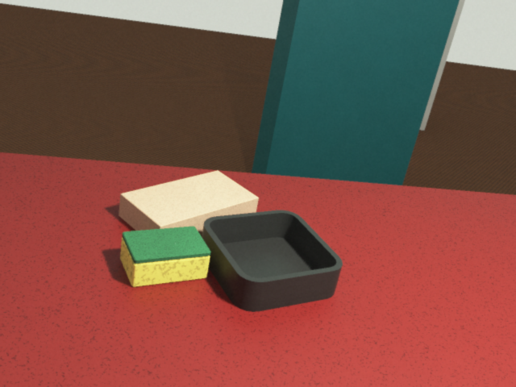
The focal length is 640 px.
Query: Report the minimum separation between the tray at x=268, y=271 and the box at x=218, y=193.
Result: 0.8 inches
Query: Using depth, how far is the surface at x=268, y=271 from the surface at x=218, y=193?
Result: 5.8 inches
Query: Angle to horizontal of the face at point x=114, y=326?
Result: 0 degrees
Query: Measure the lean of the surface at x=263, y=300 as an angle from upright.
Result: 0 degrees
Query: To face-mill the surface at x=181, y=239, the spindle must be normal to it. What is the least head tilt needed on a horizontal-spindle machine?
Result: 90 degrees
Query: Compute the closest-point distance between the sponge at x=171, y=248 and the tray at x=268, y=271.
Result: 0.3 inches
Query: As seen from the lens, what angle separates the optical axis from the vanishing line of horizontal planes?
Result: 27 degrees
